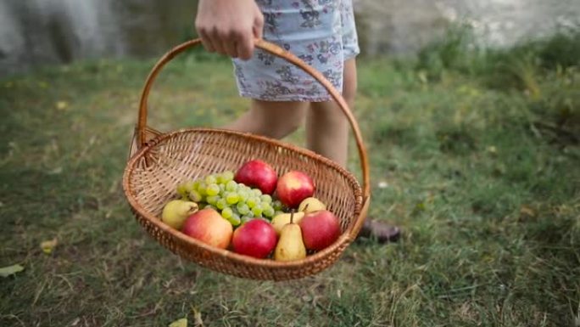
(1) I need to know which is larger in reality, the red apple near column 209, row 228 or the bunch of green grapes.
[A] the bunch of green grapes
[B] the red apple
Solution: [A] the bunch of green grapes
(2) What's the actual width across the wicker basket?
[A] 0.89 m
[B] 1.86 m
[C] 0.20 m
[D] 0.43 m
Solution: [D] 0.43 m
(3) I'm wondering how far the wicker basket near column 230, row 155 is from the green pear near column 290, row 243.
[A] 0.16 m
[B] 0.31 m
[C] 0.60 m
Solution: [B] 0.31 m
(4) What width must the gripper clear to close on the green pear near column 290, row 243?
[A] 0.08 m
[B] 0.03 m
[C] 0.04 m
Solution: [C] 0.04 m
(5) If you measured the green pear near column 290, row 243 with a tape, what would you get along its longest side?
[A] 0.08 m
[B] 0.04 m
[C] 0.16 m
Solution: [A] 0.08 m
